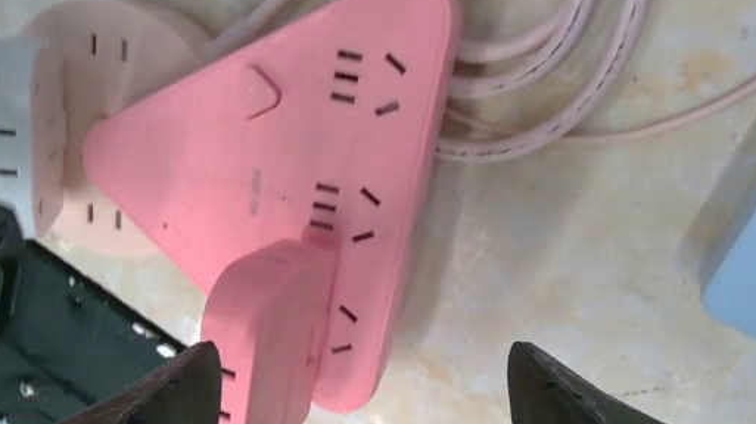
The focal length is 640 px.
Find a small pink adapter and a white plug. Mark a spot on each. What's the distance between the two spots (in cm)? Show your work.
Small pink adapter: pixel (263, 164), depth ≈ 20.6 cm
White plug: pixel (19, 62), depth ≈ 21.5 cm
Difference in the image plane ≈ 9.3 cm
Depth difference = 21.5 - 20.6 = 0.9 cm
Straight-line distance = √(difference in the image plane² + depth difference²) = √(9.3² + 0.9²) = 9.3 cm
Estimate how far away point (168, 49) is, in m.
0.23
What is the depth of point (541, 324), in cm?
24.0
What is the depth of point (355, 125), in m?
0.20
